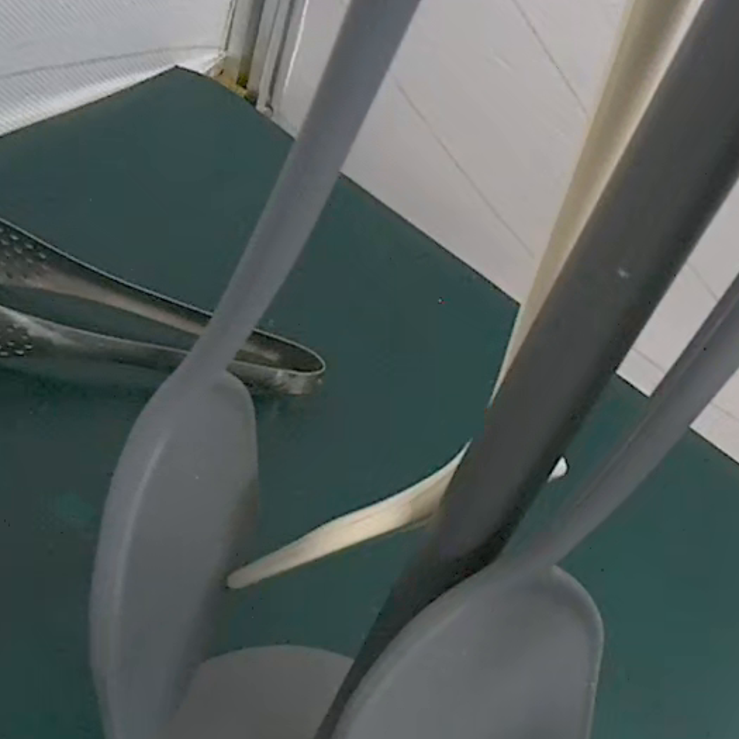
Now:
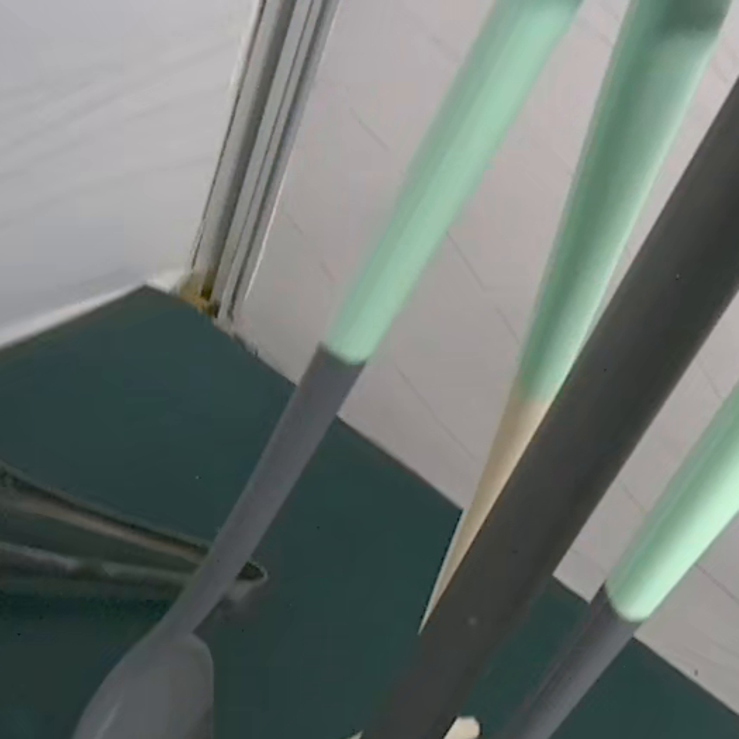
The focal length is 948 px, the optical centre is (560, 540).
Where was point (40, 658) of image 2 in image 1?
[89, 443]
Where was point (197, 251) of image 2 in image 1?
[231, 28]
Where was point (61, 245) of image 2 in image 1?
[82, 5]
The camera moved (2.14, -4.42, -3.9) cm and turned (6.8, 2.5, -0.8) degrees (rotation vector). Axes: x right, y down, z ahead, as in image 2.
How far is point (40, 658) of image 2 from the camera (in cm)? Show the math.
Same point in image 1: (89, 443)
Lens distortion: small, but non-square pixels can throw off triangulation
Depth by eye ≈ 42.9 cm
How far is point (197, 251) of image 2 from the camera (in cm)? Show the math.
Same point in image 1: (231, 28)
Lens distortion: small, but non-square pixels can throw off triangulation
Depth by eye ≈ 64.9 cm
